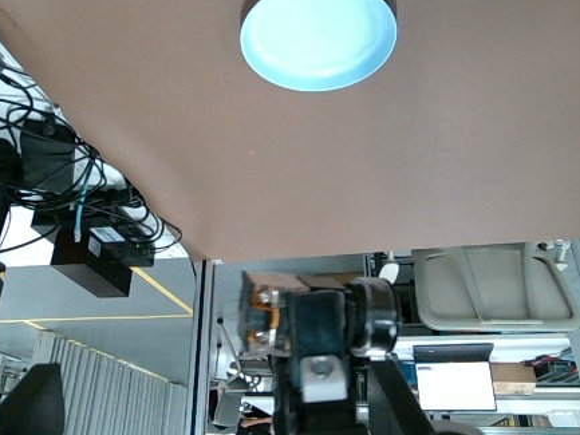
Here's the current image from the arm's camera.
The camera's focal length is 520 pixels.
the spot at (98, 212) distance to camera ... 102.8 centimeters.
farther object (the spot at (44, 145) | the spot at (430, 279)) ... The spot at (430, 279).
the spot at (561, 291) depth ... 157.0 centimeters.
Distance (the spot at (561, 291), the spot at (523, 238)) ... 45.9 centimeters.
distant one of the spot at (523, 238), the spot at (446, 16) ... The spot at (523, 238).
